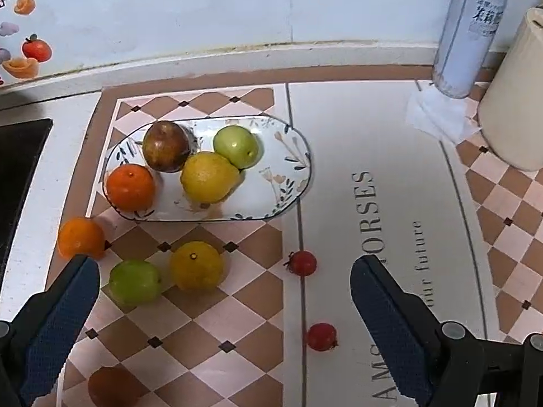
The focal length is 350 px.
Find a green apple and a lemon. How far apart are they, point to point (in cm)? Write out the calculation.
Green apple: at (233, 140), depth ≈ 42.9 cm
Lemon: at (196, 264), depth ≈ 34.7 cm
Difference in the image plane ≈ 13.8 cm
Depth difference = 42.9 - 34.7 = 8.2 cm
Distance = √(difference in the image plane² + depth difference²) = √(13.8² + 8.2²) = 16.1 cm
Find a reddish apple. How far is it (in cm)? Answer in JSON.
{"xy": [34, 47], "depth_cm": 53.5}
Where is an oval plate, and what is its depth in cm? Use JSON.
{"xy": [270, 185], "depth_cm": 43.8}
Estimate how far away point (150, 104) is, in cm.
56.8
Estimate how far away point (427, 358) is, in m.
0.061
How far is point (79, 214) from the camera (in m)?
0.467
